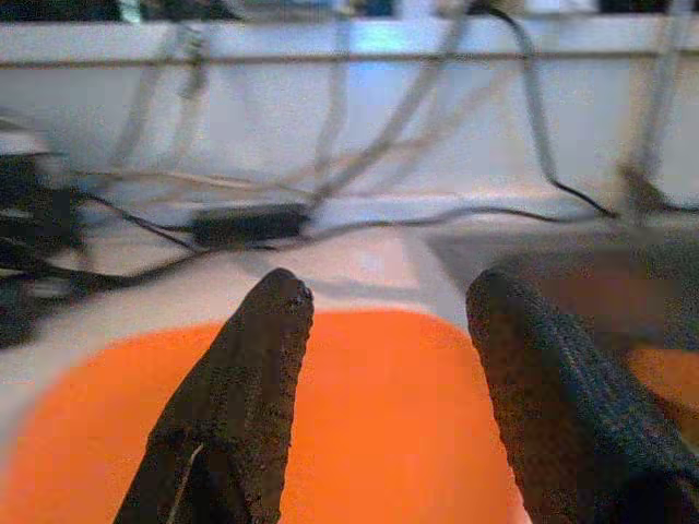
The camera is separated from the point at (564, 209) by 0.553 meters.
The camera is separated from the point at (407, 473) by 0.193 meters.
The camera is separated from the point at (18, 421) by 0.241 meters.
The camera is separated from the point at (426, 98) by 0.501 meters.
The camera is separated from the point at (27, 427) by 0.213 meters.
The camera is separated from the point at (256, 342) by 0.074 meters.
